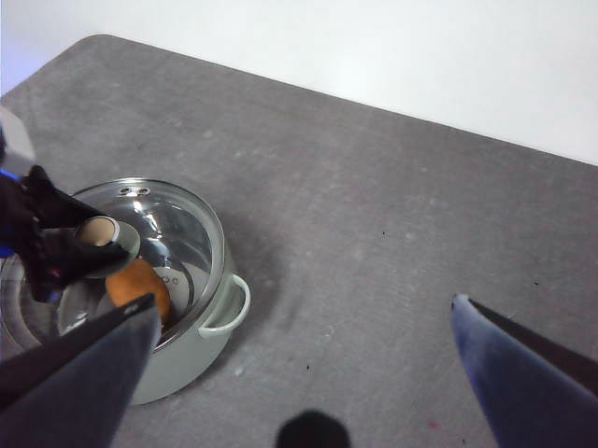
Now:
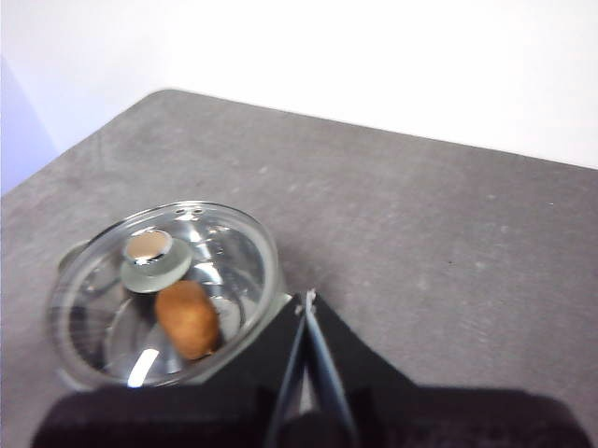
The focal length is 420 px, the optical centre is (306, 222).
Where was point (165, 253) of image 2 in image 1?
[114, 240]
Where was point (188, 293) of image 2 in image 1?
[138, 272]
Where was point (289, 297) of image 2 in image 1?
[236, 277]
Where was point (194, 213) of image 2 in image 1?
[141, 191]
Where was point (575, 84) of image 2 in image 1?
[506, 65]
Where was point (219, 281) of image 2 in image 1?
[167, 253]
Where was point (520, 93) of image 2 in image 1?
[457, 70]
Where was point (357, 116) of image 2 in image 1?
[303, 79]
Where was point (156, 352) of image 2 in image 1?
hidden
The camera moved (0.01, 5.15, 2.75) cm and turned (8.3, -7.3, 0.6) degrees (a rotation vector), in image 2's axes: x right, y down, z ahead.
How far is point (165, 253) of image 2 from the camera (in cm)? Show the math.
Same point in image 1: (114, 240)
Lens distortion: small
Corrected for the turn = (114, 240) rotated by (-8.3, 7.3, -0.6) degrees = (173, 301)
Disparity in y = 301 - 253 = 48 px
Pixels from centre = 301 - 222 = 79 px
Depth = (focal length · move down - pixels from centre · move ahead) / disparity = (420 · 5.15 - 79 · 2.75) / 48 = (2163 - 217.25) / 48 = 1945.75 / 48 = 40.5 cm
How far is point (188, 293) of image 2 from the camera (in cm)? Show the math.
Same point in image 1: (138, 272)
Lens distortion: small
Corrected for the turn = (138, 272) rotated by (-8.3, 7.3, -0.6) degrees = (195, 333)
Disparity in y = 333 - 293 = 40 px
Pixels from centre = 333 - 222 = 111 px
Depth = (focal length · move down - pixels from centre · move ahead) / disparity = (420 · 5.15 - 111 · 2.75) / 40 = (2163 - 305.25) / 40 = 1857.75 / 40 = 46.4 cm
